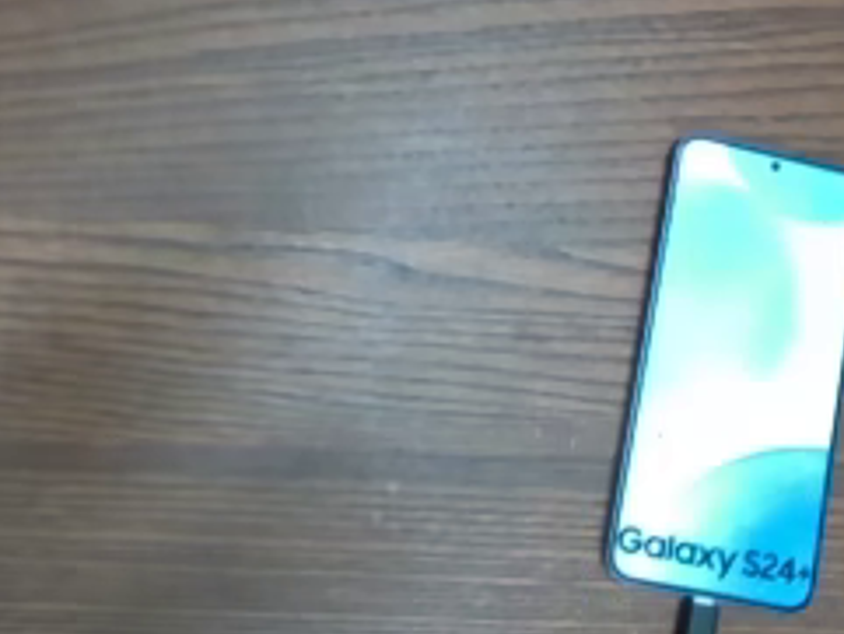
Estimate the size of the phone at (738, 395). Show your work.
True size ≈ 15.6 cm
Edges: (706, 594), (777, 155)
Apparent size = √((777 − 706)² + (594 − 155)²) = 445 px
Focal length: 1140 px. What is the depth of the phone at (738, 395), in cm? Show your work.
Distance from the camera = focal length × true size / apparent size = 1140 × 15.6 / 445 = 40.0 cm
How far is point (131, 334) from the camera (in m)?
0.380
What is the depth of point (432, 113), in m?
0.406
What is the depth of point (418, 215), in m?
0.400
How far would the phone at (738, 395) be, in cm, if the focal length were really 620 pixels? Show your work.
Distance from the camera = focal length × true size / apparent size = 620 × 15.6 / 445 = 21.7 cm
